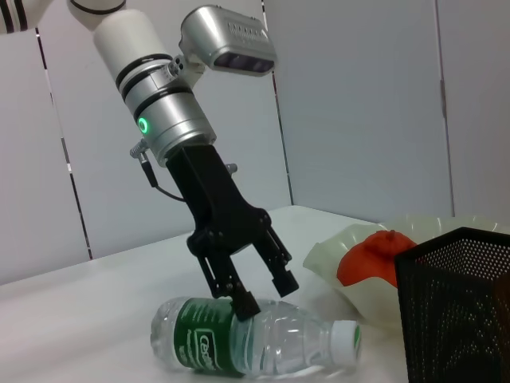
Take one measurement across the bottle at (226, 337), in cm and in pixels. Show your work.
True size ≈ 18.0 cm
Edges: (150, 335), (359, 341)
Size in the image = √((359 - 150)² + (341 - 335)²) = 209 px
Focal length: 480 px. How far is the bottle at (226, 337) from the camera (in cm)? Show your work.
Distance from the camera = focal length · true size / size in the image = 480 · 18.0 / 209 = 41.3 cm
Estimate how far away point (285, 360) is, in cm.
37.2
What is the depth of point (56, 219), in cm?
80.7
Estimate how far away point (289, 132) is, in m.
0.932
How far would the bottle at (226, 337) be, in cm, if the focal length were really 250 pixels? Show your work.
Distance from the camera = focal length · true size / size in the image = 250 · 18.0 / 209 = 21.5 cm
